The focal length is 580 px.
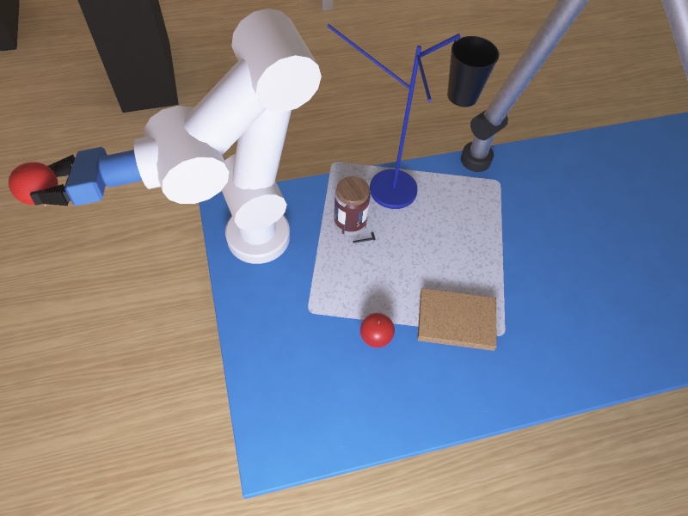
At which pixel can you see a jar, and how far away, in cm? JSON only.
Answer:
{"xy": [351, 205], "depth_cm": 121.9}

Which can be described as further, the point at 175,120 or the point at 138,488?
the point at 138,488

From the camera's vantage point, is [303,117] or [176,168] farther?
[303,117]

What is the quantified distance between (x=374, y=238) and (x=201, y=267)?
34.56 inches

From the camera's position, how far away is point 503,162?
1.444 meters

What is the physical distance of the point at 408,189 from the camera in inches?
54.00

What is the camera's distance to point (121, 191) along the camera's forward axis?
2.133 meters

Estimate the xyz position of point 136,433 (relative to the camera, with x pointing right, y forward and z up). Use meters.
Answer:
(-0.606, 1.688, -0.513)

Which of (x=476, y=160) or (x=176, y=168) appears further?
(x=476, y=160)

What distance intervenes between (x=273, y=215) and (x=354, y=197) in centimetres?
17.7

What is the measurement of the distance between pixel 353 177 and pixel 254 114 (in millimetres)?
366

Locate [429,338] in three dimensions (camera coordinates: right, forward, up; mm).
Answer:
(173, 1171, -163)

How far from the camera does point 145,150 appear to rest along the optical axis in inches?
35.29

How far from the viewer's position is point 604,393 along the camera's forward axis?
114.7 cm

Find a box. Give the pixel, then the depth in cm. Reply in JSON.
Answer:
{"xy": [457, 319], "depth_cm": 119.3}

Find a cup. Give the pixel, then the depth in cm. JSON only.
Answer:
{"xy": [468, 76], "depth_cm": 106.4}

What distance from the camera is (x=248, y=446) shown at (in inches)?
42.05

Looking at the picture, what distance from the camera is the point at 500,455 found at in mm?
1696

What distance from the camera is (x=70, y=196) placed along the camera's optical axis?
0.881 meters

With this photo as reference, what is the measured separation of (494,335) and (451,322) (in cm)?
9.0
